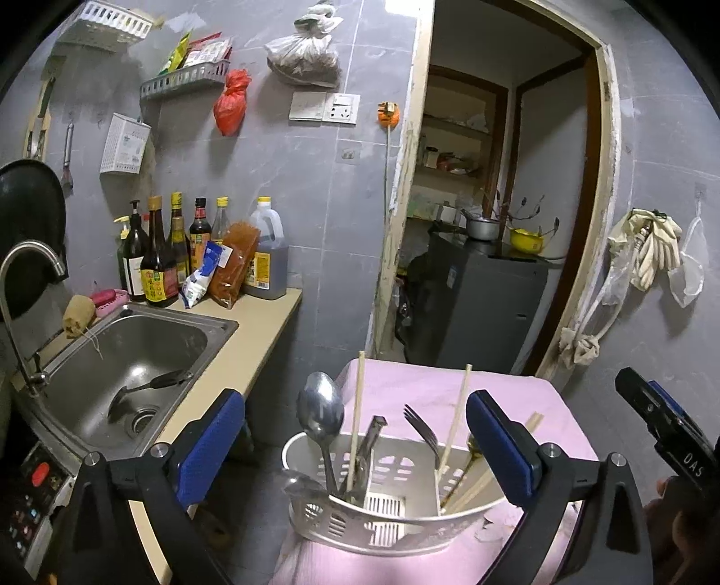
Q1. I need to know if the chopstick @ (357, 405) is closer than 89 millimetres to the camera. True or false?
A1. False.

Q2. What's the straight distance from the fork @ (423, 432) over to the spot at (438, 84)?
A2. Around 2226 millimetres.

Q3. Estimate how far from the lens the steel sink @ (131, 356) is.
A3. Around 512 millimetres.

